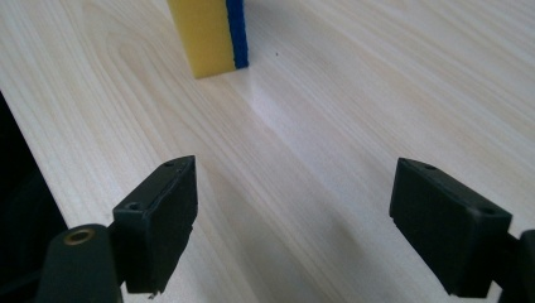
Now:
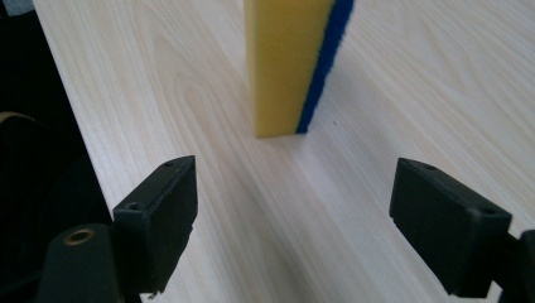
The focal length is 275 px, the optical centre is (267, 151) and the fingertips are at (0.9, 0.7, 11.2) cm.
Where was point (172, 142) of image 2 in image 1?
[109, 99]
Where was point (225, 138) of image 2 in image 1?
[163, 83]
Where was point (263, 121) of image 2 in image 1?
[197, 63]
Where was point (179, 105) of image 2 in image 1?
[114, 62]
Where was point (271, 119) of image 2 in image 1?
[206, 59]
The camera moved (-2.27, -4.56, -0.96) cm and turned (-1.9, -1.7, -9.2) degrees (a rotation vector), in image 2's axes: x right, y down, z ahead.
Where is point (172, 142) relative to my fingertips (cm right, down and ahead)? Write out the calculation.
In image 1: (109, 99)
Lens distortion: small
Without the rotation = (109, 99) rotated by (1.9, 1.7, 9.2) degrees = (129, 67)
Disparity in y = 67 − 142 = -75 px
Pixels from centre = 67 − 151 = -84 px
Depth = (focal length × move down − pixels from centre × move ahead) / disparity = (275 × (-4.56) − (-84) × (-0.96)) / (-75) = (-1254 − 80.64) / (-75) = -1334.64 / (-75) = 17.8 cm
Right of the camera = (x − centre x) × depth / focal length = (172 − 267) × 17.8 / 275 = -6.1 cm
Down from the camera = (y − centre y) × depth / focal length = (142 − 151) × 17.8 / 275 = -0.6 cm
From the fingertips = (right, down, depth) − fingertips = (-6.1, -0.6, 17.8) − (0.9, 0.7, 11.2) = (-7.0, -1.3, 6.6) cm
If I closed now, would that point be between the fingertips? no
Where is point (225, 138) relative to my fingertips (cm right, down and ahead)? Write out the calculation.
In image 1: (163, 83)
Lens distortion: small
Without the rotation = (163, 83) rotated by (1.9, 1.7, 9.2) degrees = (184, 59)
Disparity in y = 59 − 138 = -79 px
Pixels from centre = 59 − 151 = -92 px
Depth = (focal length × move down − pixels from centre × move ahead) / disparity = (275 × (-4.56) − (-92) × (-0.96)) / (-79) = (-1254 − 88.32) / (-79) = -1342.32 / (-79) = 17.0 cm
Right of the camera = (x − centre x) × depth / focal length = (225 − 267) × 17.0 / 275 = -2.6 cm
Down from the camera = (y − centre y) × depth / focal length = (138 − 151) × 17.0 / 275 = -0.8 cm
From the fingertips = (right, down, depth) − fingertips = (-2.6, -0.8, 17.0) − (0.9, 0.7, 11.2) = (-3.5, -1.5, 5.8) cm
If I closed now, would that point be between the fingertips? no
